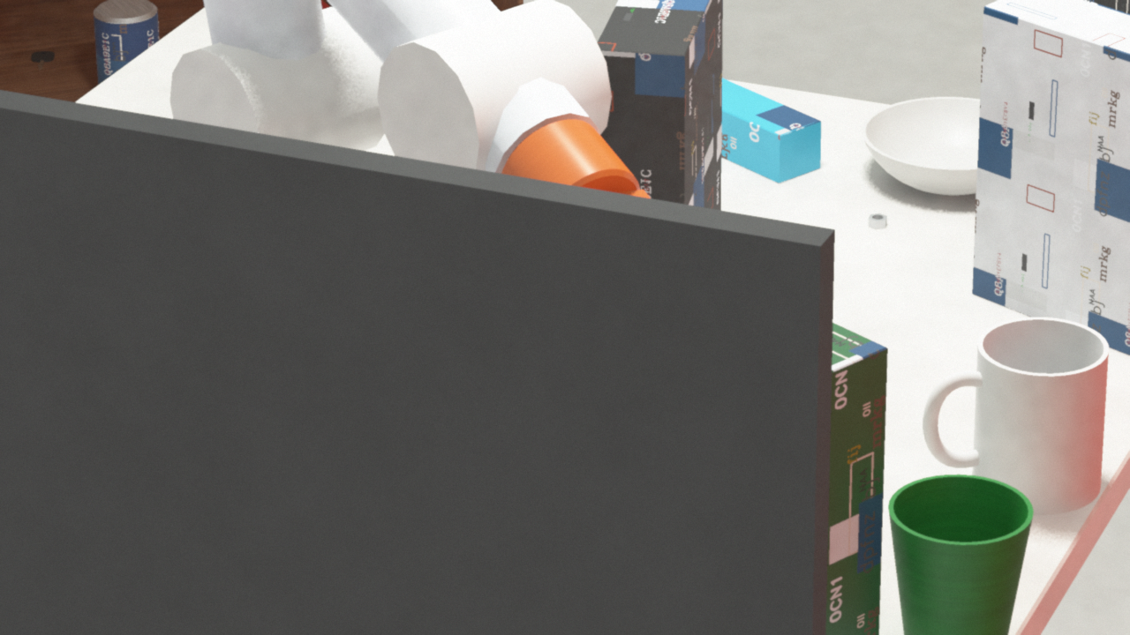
what depth is the spot at [787, 601] at
Report lengths in m.
1.86 m
Tell me the distance from the viewpoint to the bowl at [928, 143]. Report lengths in m.
2.93 m
Range to the nut at [877, 220], in m?
2.81 m
Can you see whether the mug at [1033, 411] or the spot at [955, 103] is farther from the camera?
The spot at [955, 103]
